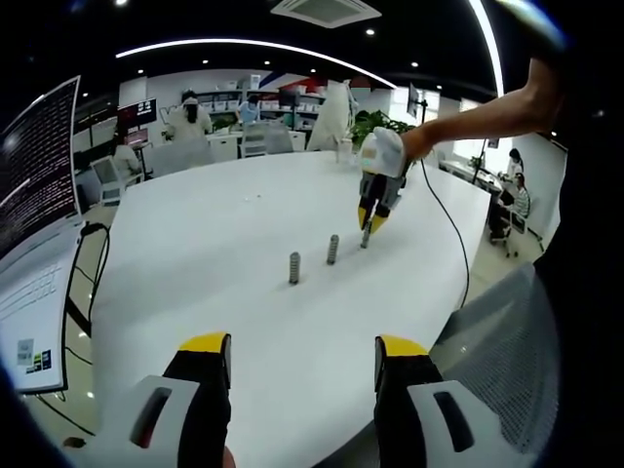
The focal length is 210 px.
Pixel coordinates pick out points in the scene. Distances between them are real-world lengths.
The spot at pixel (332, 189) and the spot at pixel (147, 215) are 636 mm apart.
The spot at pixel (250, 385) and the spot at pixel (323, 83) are 6894 mm apart.
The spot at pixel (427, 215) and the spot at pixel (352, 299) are 492 mm apart.
